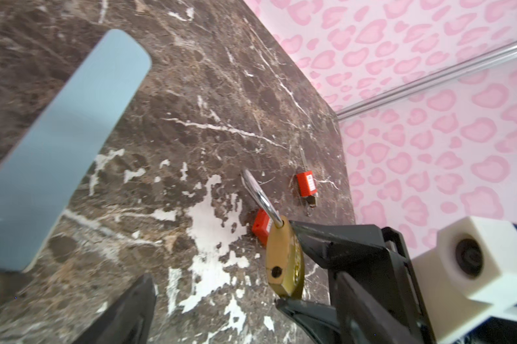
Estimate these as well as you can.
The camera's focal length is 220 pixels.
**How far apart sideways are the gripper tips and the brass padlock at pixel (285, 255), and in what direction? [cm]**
3.0 centimetres to the right.

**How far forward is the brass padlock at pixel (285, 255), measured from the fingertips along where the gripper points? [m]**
About 0.045 metres.

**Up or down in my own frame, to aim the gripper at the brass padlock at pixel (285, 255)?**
Down.

